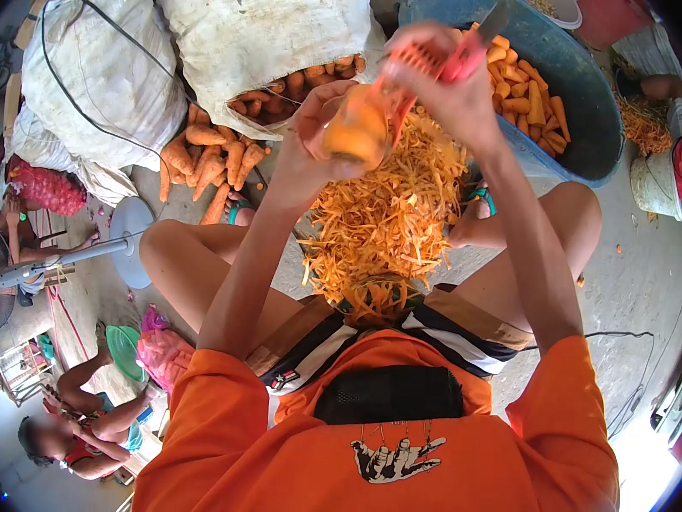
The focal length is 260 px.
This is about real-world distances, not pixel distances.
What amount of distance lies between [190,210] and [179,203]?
0.063m

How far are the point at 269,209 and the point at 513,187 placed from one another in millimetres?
255

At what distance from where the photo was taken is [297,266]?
0.842 meters

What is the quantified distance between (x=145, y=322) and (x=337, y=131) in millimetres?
1277

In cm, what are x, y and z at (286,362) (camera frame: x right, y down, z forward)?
(-8.4, 16.7, 38.3)

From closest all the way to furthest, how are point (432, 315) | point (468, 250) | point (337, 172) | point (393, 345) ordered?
1. point (337, 172)
2. point (393, 345)
3. point (432, 315)
4. point (468, 250)

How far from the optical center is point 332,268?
78.4cm

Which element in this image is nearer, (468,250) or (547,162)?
(547,162)

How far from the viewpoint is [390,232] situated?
2.296 ft

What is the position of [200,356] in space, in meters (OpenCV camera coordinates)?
(-0.175, 0.126, 0.278)

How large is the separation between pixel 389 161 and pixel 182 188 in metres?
0.748

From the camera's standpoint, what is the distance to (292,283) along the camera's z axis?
0.848m

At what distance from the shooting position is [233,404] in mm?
242

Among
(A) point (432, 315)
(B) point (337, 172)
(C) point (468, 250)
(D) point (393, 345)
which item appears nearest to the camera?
(B) point (337, 172)

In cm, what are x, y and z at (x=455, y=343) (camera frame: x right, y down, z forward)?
(17.8, 13.5, 36.4)

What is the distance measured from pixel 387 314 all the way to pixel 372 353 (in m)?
0.139

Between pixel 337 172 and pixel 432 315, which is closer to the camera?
pixel 337 172

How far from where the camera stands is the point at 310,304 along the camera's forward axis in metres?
0.448

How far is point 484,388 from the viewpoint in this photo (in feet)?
1.074

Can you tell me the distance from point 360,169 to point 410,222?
51.7cm

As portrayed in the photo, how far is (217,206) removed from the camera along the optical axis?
31.20 inches

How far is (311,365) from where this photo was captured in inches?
15.40
